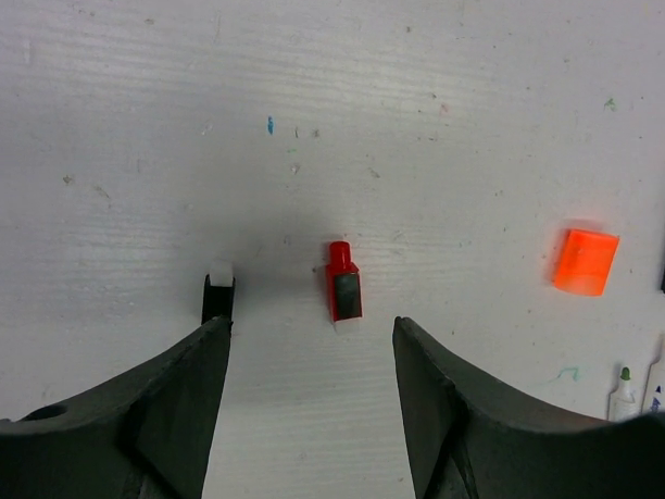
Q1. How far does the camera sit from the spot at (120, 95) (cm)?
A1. 15 centimetres

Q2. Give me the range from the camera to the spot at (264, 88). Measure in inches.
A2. 6 inches

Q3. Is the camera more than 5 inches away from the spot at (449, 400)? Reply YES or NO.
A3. NO

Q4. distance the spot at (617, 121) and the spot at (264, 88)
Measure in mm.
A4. 166 millimetres

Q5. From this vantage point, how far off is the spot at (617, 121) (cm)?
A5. 20 centimetres

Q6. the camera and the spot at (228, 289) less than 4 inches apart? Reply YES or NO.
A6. NO

